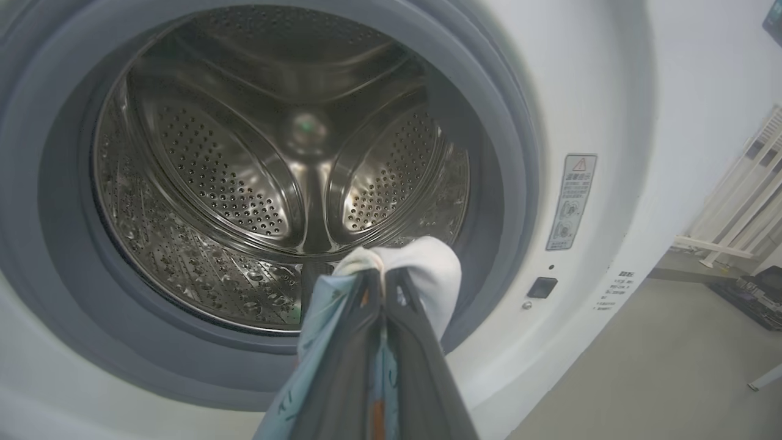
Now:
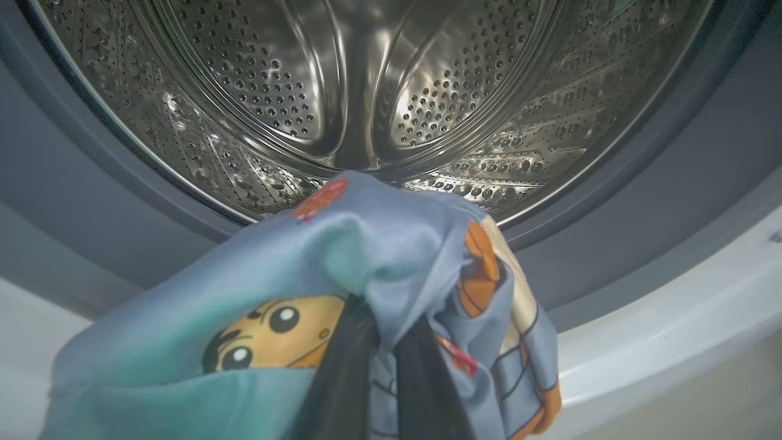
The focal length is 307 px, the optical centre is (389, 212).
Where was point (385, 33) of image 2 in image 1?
[326, 163]
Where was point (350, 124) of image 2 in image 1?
[311, 222]
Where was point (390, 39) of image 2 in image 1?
[330, 166]
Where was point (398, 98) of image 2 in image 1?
[343, 201]
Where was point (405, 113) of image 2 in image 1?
[352, 209]
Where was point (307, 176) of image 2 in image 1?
[281, 264]
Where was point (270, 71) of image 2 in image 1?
[246, 194]
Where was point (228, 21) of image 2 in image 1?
[214, 168]
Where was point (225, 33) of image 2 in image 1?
[212, 175]
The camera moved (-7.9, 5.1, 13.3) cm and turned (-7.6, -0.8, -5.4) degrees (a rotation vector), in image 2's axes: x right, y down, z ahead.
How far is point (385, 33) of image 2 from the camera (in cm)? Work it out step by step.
In image 1: (326, 163)
Lens distortion: small
With the camera's turn undone = (326, 163) rotated by (7.6, 0.8, 5.4) degrees = (335, 115)
Disparity in y = 115 − 33 = 82 px
Pixels from centre = 115 − 212 = -97 px
Depth = (focal length × move down − pixels from centre × move ahead) ÷ disparity = (307 × 5.1 − (-97) × 13.3) ÷ 82 = (1565.7 − (-1290.1)) ÷ 82 = 2855.8 ÷ 82 = 34.8 cm
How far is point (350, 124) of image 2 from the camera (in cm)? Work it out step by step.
In image 1: (311, 222)
Lens distortion: small
With the camera's turn undone = (311, 222) rotated by (7.6, 0.8, 5.4) degrees = (316, 174)
Disparity in y = 174 − 124 = 50 px
Pixels from centre = 174 − 212 = -38 px
Depth = (focal length × move down − pixels from centre × move ahead) ÷ disparity = (307 × 5.1 − (-38) × 13.3) ÷ 50 = (1565.7 − (-505.4)) ÷ 50 = 2071.1 ÷ 50 = 41.4 cm
